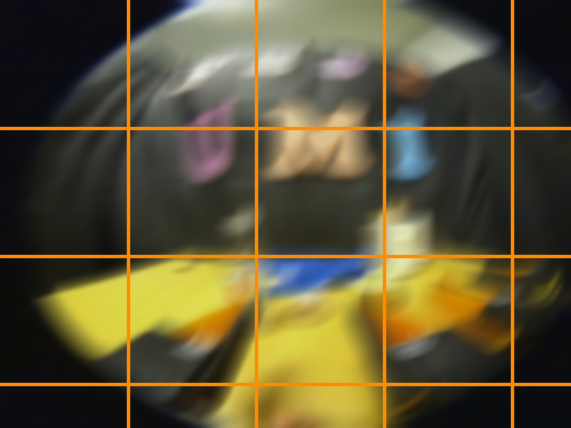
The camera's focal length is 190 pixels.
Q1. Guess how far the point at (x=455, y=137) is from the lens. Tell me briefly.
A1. The camera depth at the point at (x=455, y=137) is 52.2 cm.

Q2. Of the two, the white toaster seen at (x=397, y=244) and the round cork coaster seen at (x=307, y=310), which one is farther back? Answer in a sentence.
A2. When the white toaster seen at (x=397, y=244) and the round cork coaster seen at (x=307, y=310) are compared by camera distance, the farther is the white toaster.

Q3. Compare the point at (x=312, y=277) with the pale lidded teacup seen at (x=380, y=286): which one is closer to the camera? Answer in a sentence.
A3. Of the point at (x=312, y=277) and the pale lidded teacup seen at (x=380, y=286), the shallower in depth is the pale lidded teacup seen at (x=380, y=286).

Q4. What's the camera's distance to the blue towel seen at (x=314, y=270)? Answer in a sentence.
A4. The blue towel seen at (x=314, y=270) is at a depth of 46.1 cm.

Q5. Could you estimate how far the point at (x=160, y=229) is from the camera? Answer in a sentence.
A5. The distance from the camera to the point at (x=160, y=229) is 71.2 cm.

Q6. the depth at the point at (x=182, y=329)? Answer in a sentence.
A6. Seen from the camera, the point at (x=182, y=329) lies at a depth of 8.0 cm.

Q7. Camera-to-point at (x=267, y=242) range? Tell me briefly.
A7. The depth of the point at (x=267, y=242) is 68.8 cm.

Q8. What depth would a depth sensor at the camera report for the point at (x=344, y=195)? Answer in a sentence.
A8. From where the picture was taken, the point at (x=344, y=195) is about 65.6 cm away.

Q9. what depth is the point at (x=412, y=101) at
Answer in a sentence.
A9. The range from the camera to the point at (x=412, y=101) is 57.8 cm.

